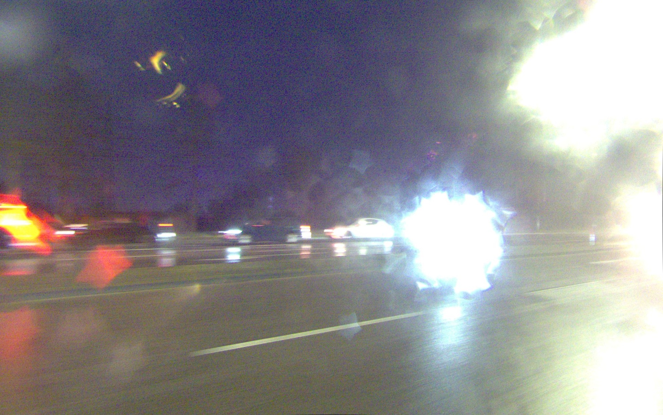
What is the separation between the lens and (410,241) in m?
17.3

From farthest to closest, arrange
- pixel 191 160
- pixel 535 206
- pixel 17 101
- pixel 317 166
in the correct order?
pixel 535 206 > pixel 317 166 > pixel 191 160 > pixel 17 101

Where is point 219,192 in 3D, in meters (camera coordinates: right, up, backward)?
(-9.81, 1.44, -29.07)

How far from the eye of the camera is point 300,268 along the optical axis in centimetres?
820

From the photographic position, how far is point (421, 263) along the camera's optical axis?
9.95 metres

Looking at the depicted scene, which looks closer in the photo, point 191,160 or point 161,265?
point 161,265

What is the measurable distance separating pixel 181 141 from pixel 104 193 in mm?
7134

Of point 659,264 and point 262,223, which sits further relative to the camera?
point 262,223

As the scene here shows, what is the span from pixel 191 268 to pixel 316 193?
2913 cm

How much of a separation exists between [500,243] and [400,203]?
34709 millimetres

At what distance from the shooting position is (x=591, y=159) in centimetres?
1726

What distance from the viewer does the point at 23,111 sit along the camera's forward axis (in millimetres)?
17162

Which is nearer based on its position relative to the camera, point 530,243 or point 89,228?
point 89,228

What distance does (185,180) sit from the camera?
29540 millimetres

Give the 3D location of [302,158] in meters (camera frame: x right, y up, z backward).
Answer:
(-3.03, 4.74, -32.89)

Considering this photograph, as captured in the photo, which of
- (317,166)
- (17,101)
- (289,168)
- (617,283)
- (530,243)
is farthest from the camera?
(289,168)

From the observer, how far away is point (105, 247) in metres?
14.1

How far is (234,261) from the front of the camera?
8.67 metres

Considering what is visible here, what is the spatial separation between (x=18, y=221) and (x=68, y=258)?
7.20 feet

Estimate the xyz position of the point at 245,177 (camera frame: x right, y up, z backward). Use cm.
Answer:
(-903, 321, -3461)

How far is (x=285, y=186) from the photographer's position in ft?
108

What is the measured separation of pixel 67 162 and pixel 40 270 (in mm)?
23851

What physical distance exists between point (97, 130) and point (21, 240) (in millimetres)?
21091
